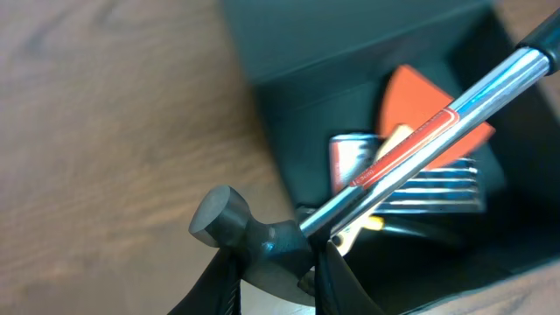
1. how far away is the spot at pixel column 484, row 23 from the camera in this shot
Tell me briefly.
About 222mm from the camera.
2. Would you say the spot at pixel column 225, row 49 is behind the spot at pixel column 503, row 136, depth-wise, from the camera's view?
yes
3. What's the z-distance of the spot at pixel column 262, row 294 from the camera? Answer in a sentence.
It's 256mm away.
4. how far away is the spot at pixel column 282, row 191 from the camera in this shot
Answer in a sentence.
It's roughly 273mm from the lens.
